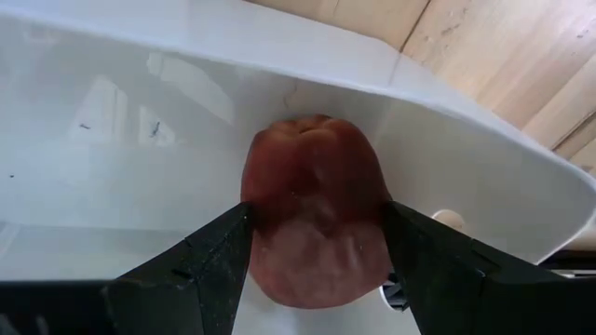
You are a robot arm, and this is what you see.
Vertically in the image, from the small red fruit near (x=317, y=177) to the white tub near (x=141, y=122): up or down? Up.
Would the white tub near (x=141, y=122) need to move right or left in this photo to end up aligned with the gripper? Right.
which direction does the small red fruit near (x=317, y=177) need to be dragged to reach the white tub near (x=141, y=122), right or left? Left.
